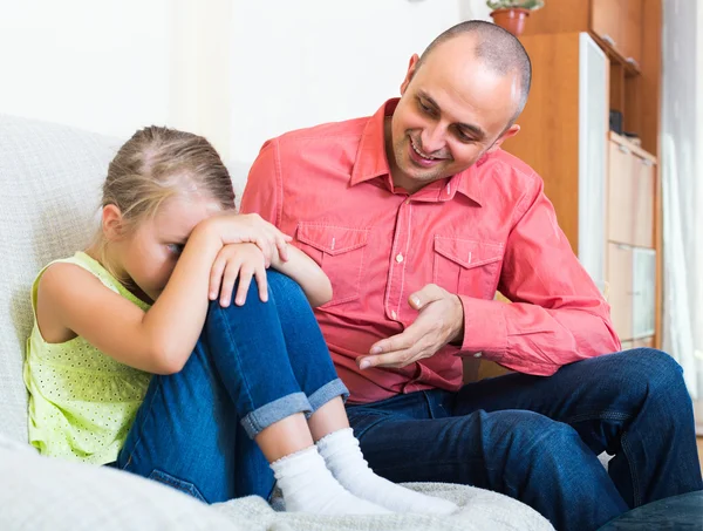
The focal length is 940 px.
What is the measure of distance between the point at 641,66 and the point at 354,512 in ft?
14.1

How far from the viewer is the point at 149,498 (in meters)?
0.66

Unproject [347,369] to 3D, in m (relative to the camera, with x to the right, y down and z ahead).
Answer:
(-0.01, 0.17, 1.54)

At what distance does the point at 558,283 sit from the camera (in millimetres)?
1613

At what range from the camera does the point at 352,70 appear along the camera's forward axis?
2951 millimetres

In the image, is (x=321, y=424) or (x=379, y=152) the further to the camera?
(x=379, y=152)

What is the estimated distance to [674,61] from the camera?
15.7 feet

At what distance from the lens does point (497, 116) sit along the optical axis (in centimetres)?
155

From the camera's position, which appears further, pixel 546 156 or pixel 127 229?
pixel 546 156

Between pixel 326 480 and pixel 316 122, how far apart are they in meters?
1.83

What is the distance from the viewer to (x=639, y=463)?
1.36 metres

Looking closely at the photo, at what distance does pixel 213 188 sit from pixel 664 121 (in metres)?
4.00

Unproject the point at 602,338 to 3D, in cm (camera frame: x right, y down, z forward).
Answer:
(42, 12, 156)

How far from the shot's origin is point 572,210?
3.49 m

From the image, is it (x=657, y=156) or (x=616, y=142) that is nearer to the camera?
(x=616, y=142)

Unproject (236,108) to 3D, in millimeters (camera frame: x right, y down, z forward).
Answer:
(-293, -399, 2398)

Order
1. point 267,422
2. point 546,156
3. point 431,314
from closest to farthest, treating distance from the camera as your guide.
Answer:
point 267,422, point 431,314, point 546,156

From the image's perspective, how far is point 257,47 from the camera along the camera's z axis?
2.48m

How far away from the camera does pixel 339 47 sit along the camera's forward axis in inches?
113

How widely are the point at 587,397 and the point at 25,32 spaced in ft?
4.04

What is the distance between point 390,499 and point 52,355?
48 centimetres

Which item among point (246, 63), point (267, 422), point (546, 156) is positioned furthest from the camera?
point (546, 156)

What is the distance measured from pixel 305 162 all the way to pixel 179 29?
82 centimetres
